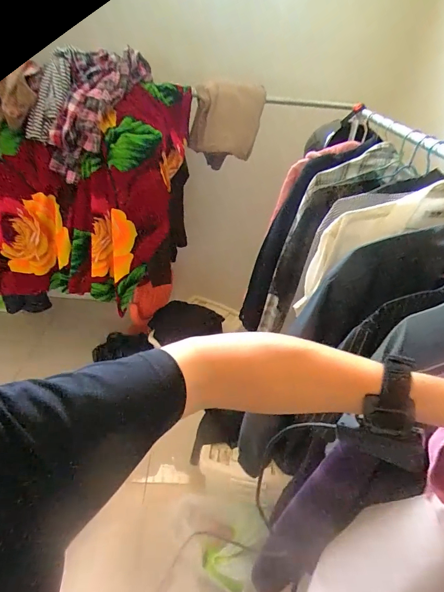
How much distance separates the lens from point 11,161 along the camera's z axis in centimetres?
141.8

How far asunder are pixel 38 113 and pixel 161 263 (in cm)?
78.9

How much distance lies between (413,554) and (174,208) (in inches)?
55.62

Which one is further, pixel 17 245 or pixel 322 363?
pixel 17 245

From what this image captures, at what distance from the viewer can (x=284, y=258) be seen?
1006mm

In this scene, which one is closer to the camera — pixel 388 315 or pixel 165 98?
pixel 388 315

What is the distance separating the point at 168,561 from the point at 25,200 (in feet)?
4.95

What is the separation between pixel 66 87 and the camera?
141.5cm

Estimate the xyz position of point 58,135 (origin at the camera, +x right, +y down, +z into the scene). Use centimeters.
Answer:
(-65.1, -63.7, 136.5)

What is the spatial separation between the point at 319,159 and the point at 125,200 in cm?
80.8

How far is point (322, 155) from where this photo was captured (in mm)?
1106

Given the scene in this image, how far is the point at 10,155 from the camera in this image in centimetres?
141.8

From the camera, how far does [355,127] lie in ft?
3.99

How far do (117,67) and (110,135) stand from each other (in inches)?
18.02

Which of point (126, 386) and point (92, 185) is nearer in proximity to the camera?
point (126, 386)

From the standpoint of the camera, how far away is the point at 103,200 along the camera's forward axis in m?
1.44

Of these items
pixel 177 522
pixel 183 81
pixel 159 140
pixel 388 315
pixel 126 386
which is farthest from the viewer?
pixel 183 81

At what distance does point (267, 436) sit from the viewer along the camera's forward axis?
0.94m

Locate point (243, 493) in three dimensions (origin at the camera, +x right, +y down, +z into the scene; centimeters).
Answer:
(8.1, 75.6, 131.3)

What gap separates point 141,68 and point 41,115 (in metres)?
0.52

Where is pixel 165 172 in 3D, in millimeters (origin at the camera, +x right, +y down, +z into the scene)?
(-240, -528, 1468)

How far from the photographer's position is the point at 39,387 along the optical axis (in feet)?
0.80

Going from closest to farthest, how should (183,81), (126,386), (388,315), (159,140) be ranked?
(126,386), (388,315), (159,140), (183,81)
